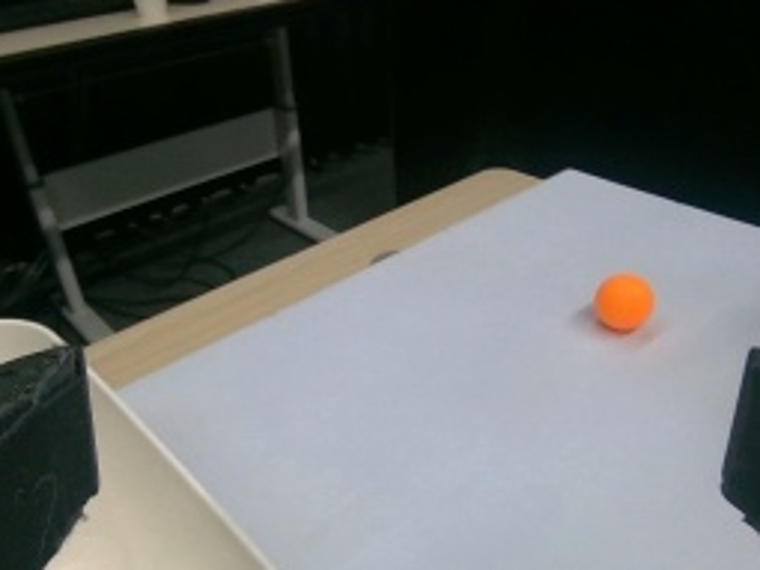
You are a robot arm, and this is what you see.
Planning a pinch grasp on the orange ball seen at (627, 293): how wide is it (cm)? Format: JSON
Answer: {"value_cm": 4.2}
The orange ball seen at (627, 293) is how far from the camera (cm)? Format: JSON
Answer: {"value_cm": 45.8}
